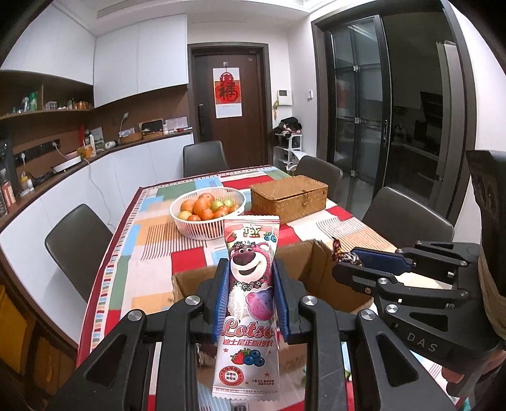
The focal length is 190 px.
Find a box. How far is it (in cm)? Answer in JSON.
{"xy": [296, 197], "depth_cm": 59.6}
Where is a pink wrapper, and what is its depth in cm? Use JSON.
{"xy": [246, 371], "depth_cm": 7.7}
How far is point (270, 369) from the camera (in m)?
0.08
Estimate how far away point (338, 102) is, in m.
1.51
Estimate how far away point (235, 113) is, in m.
2.19
